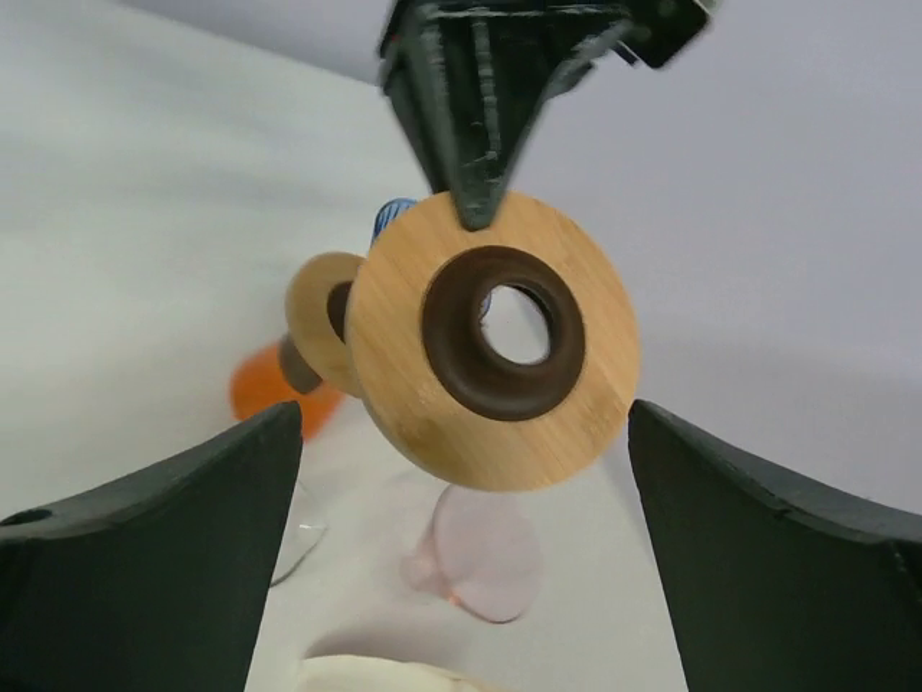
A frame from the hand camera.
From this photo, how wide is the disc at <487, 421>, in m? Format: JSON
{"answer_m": 0.118}
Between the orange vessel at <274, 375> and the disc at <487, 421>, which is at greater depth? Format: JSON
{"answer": "orange vessel"}
